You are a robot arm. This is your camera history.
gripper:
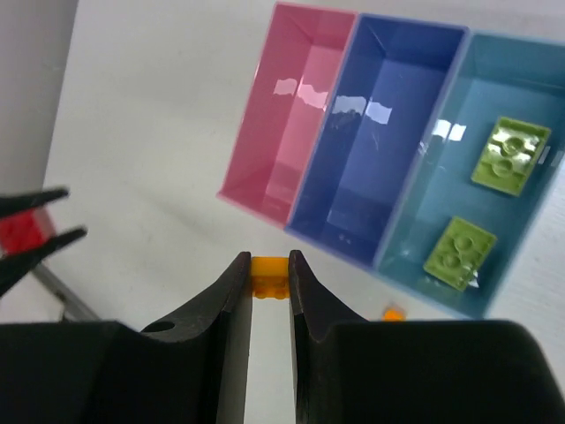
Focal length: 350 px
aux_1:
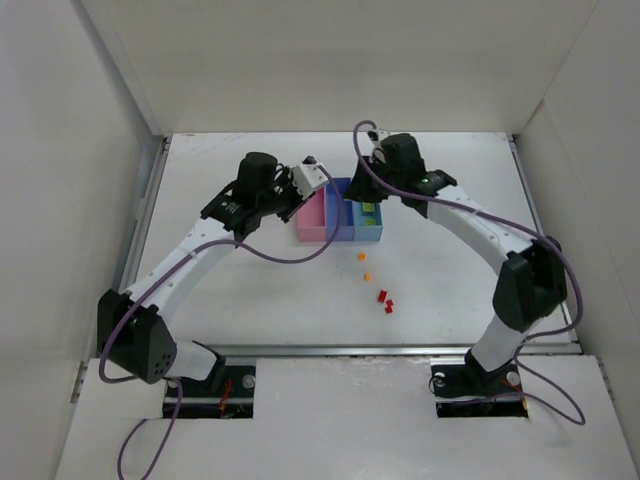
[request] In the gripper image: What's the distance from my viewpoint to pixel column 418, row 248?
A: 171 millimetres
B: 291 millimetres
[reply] B: 291 millimetres
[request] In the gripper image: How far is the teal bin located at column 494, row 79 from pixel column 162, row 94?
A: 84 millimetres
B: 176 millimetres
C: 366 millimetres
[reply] C: 366 millimetres
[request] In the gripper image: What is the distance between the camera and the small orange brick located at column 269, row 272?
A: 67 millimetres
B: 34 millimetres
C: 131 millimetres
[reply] C: 131 millimetres
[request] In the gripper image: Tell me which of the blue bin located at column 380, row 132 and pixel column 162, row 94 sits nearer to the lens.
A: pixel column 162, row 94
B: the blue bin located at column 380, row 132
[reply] B: the blue bin located at column 380, row 132
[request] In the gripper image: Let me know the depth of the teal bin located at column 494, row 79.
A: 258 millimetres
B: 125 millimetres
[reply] A: 258 millimetres
